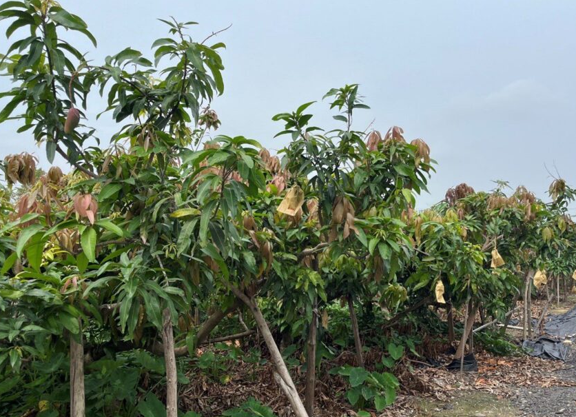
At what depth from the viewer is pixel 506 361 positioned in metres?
5.78

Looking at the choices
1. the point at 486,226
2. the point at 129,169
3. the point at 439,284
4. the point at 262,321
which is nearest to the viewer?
the point at 129,169

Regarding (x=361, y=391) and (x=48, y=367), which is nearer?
(x=48, y=367)

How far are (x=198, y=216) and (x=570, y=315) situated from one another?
9910 millimetres

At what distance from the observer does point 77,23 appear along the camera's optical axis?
209 centimetres

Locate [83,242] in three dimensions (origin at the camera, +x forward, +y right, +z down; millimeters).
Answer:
(1891, -747, 124)

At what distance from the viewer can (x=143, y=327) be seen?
2692 mm

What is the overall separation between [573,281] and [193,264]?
13966mm

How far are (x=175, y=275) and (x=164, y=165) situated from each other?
513 mm

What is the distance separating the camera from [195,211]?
7.00 feet

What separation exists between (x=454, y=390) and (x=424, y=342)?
3.11ft

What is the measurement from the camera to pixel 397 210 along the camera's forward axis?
9.76 ft

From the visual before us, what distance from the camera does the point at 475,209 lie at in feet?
19.7

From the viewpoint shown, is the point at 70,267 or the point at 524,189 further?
the point at 524,189

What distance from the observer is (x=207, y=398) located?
3.48m

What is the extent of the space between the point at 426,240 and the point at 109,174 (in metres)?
3.08

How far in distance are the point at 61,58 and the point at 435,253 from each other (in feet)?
11.6

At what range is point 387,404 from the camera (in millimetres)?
3823

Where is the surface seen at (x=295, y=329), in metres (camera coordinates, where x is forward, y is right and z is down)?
(3.47, 0.05, 0.82)

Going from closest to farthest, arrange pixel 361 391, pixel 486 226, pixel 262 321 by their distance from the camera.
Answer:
pixel 262 321
pixel 361 391
pixel 486 226

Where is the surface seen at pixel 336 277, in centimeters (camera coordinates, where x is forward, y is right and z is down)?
(403, 38, 54)

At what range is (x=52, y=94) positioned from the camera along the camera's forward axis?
7.42 feet
